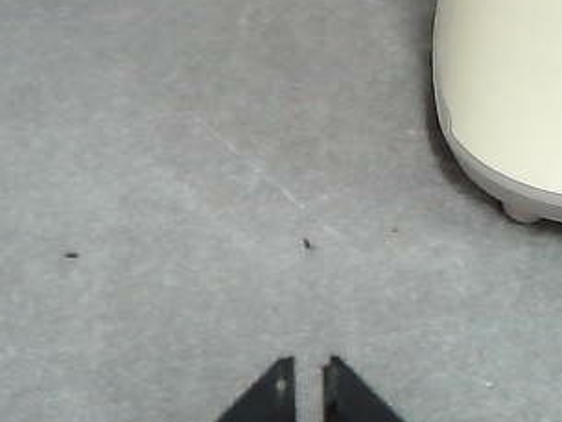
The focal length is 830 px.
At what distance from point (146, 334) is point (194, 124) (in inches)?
3.77

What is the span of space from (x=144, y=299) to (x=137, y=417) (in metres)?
0.04

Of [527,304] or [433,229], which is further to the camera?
[433,229]

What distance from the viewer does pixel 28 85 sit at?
1.074 ft

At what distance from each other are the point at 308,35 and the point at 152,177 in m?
0.10

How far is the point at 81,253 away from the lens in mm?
261

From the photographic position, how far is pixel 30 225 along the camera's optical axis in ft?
0.89

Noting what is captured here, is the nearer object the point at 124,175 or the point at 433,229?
the point at 433,229

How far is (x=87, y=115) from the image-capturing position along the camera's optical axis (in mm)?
312

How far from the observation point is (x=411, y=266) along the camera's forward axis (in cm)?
24.9

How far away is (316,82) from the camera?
12.63 inches

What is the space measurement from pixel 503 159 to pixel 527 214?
0.072 ft

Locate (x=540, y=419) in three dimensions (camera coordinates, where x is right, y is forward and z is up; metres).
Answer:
(0.065, 0.208, -0.052)

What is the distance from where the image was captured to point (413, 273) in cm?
24.6

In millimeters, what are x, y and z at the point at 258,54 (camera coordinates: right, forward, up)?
(-9, 337, 63)

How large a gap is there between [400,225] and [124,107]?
0.12 metres

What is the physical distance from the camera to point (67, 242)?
26.4 cm

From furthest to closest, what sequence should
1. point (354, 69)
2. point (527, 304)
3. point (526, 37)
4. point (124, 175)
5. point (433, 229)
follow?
1. point (354, 69)
2. point (124, 175)
3. point (433, 229)
4. point (527, 304)
5. point (526, 37)

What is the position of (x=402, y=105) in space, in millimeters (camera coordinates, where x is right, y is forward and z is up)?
(45, 307, 39)

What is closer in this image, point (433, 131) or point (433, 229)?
point (433, 229)

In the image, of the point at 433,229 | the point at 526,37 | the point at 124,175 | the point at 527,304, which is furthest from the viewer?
the point at 124,175

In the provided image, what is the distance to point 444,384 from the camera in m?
0.22

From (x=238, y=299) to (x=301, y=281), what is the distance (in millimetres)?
19
